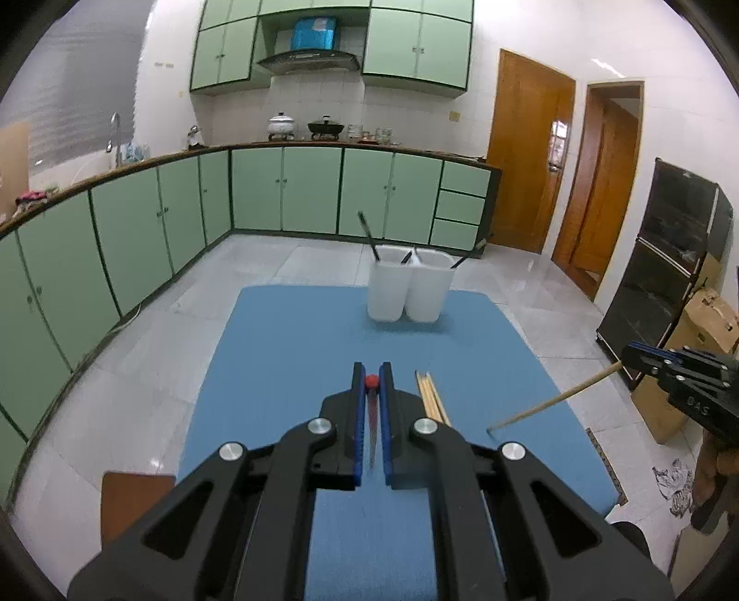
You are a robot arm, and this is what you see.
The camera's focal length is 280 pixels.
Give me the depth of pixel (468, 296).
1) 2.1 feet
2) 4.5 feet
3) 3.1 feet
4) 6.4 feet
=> 1)
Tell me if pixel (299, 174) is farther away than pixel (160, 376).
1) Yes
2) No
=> 1)
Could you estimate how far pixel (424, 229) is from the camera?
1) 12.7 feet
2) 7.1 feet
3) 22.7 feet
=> 2)
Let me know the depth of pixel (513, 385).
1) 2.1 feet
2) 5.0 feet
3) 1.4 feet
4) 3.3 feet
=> 3)
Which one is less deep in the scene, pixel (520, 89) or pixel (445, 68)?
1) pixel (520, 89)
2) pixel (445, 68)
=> 2)
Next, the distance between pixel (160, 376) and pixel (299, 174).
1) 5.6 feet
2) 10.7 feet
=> 1)
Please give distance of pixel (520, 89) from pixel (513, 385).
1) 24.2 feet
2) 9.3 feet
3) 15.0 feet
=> 2)
